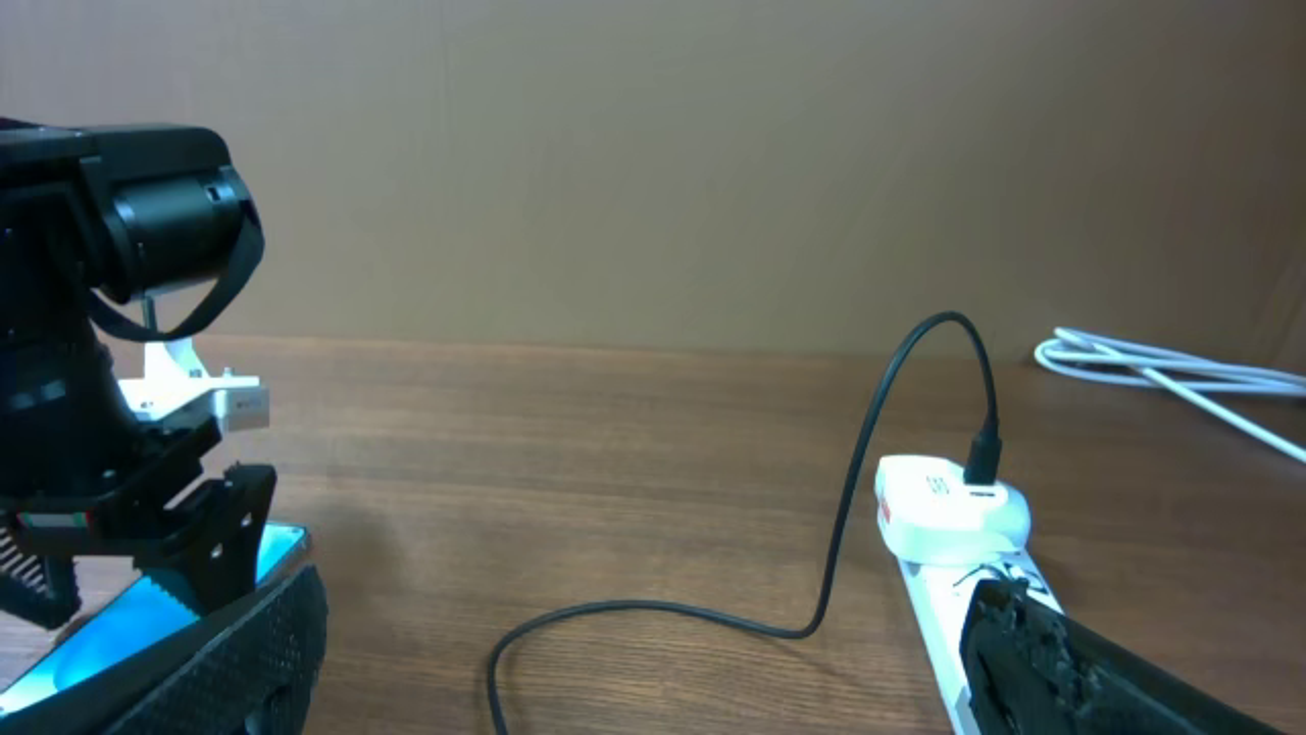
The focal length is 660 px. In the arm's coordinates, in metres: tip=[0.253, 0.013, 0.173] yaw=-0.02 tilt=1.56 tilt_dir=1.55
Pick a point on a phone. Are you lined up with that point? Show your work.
Phone: at (143, 615)
Spot straight below the gripper: below the picture
Offset right in the picture ~ -0.248 m
Offset up in the picture ~ 0.167 m
Picture right, in the arm's axes = (cos(yaw), sin(yaw)) = (cos(-0.02), sin(-0.02)) = (1.000, -0.020)
Picture up, in the arm's axes = (-sin(yaw), cos(yaw)) = (0.020, 1.000)
Move = offset right * picture right + offset up * picture up = -0.248 * (1.000, -0.020) + 0.167 * (0.020, 1.000) = (-0.245, 0.172) m
Target = tip + move = (0.253, 0.013) + (-0.245, 0.172) = (0.008, 0.185) m
Distance to move = sqrt((-0.245)**2 + 0.172**2) = 0.299 m
Lined up (within 0.02 m)? 0.299 >= 0.02, so no
